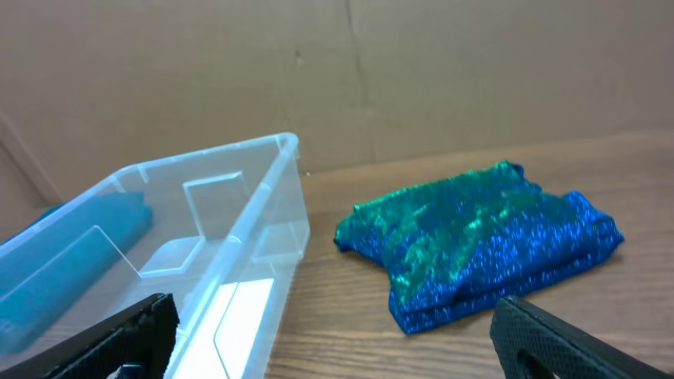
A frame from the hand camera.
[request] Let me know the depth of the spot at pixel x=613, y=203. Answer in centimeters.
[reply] Approximately 38.7 centimeters
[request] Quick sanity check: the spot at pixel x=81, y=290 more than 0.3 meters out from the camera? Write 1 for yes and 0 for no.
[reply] 1
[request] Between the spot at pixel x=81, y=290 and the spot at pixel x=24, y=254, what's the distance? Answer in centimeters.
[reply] Approximately 7.4 centimeters
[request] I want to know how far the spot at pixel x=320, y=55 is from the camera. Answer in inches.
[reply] Approximately 23.3 inches
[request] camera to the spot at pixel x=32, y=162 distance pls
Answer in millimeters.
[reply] Approximately 837 millimeters
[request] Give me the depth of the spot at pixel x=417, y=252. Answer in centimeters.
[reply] Approximately 32.3 centimeters
